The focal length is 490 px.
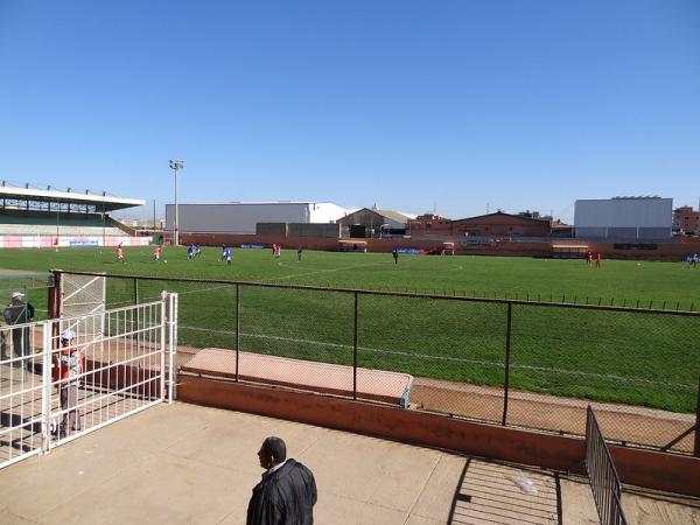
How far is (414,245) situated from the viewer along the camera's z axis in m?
71.5

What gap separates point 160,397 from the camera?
920 centimetres

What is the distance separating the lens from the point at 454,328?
51.9 feet

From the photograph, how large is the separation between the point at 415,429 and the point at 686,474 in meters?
3.51

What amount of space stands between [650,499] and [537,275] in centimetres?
3141

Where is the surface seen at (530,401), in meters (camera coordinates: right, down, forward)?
(3.33, 2.58, 9.12)

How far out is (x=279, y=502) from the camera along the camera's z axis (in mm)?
3594

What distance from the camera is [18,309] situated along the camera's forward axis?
10141 mm

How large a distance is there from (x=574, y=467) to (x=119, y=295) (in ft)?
61.4

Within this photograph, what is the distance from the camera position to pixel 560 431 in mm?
7145

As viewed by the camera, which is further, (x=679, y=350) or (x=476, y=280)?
(x=476, y=280)

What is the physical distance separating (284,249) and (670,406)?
69.3m

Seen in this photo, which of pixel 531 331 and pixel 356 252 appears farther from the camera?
pixel 356 252

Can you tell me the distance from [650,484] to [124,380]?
8345 millimetres

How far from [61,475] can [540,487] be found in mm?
6149

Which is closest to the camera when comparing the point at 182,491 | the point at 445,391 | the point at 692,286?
the point at 182,491

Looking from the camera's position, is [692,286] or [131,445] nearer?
[131,445]

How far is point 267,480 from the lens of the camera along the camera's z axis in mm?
3693

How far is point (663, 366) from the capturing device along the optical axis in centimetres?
1170

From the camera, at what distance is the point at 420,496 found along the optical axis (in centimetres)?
610

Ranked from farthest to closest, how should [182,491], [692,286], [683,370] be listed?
[692,286], [683,370], [182,491]

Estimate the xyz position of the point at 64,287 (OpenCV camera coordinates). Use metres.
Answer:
(-6.39, 0.56, 11.05)

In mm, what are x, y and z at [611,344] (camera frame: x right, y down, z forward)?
(7375, 2316, 13906)
